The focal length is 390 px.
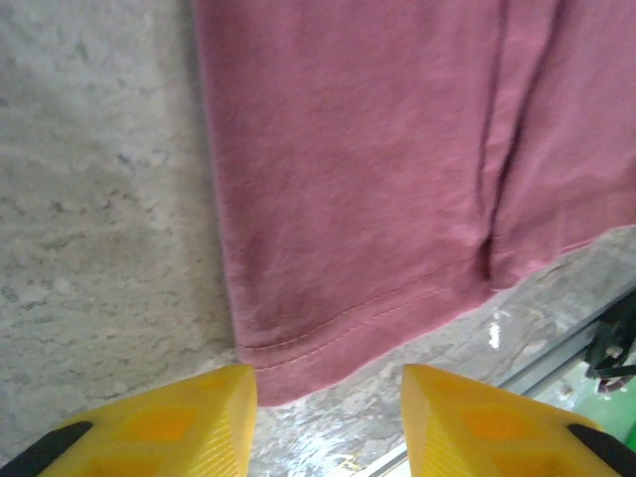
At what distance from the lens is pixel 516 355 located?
0.737 ft

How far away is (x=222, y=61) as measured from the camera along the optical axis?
69mm

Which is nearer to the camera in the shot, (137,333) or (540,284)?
(137,333)

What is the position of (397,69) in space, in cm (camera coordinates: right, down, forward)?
(1.7, -4.0, 9.1)

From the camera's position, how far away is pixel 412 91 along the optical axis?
9.6cm

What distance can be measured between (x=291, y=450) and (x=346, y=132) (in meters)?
0.11

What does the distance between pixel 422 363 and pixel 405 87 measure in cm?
11.6

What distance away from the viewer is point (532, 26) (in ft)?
0.36

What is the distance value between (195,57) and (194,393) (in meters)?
0.06

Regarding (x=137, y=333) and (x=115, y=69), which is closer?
(x=115, y=69)

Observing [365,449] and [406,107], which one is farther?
[365,449]

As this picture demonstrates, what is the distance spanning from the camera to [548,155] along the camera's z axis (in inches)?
5.43

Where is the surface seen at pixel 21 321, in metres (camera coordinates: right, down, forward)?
(-0.056, 0.015, 0.072)

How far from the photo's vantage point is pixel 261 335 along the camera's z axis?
3.74 inches

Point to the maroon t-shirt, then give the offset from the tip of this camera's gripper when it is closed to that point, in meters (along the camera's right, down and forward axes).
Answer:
(397,169), offset (0.018, -0.053, 0.010)

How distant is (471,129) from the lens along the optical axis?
11.4cm

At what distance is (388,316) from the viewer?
0.12m

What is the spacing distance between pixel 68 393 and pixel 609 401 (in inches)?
21.01
